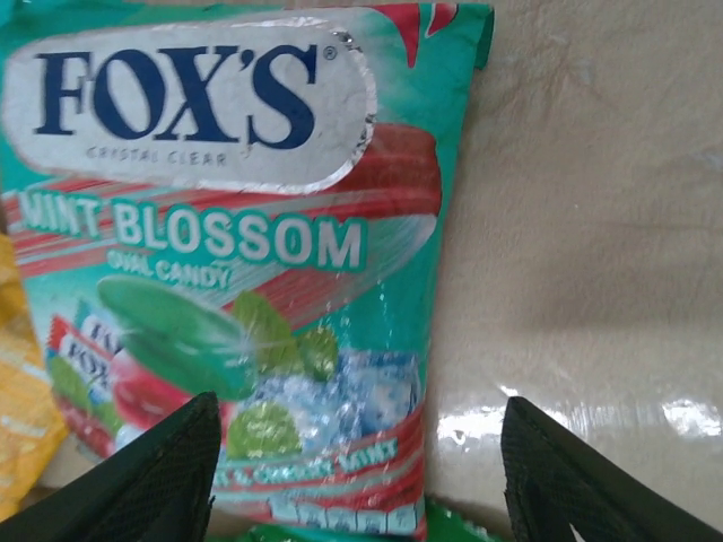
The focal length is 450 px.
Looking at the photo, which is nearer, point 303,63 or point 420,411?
point 303,63

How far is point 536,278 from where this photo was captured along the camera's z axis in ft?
0.36

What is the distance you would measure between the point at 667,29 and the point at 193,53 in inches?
3.74

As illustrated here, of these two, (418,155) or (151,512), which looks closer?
(151,512)

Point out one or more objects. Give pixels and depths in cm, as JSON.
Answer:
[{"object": "teal packet", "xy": [226, 283], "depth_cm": 10.1}]

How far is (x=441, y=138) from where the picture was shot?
0.295ft

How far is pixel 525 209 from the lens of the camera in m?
0.10

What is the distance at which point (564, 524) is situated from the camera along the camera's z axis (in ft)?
0.24

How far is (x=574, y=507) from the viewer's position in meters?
0.07

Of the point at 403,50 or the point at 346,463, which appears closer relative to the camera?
the point at 403,50

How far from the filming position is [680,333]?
10.1 cm

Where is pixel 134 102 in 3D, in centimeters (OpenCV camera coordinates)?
(-5.0, -3.7, 9.8)

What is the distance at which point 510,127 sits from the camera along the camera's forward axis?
0.331 ft

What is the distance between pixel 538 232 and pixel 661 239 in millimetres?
25

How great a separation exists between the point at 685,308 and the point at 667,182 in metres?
0.03

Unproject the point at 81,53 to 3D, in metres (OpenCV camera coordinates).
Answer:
(-0.065, -0.050, 0.103)

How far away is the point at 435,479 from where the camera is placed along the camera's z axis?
13.6cm

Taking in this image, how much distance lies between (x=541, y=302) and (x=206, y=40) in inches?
3.81
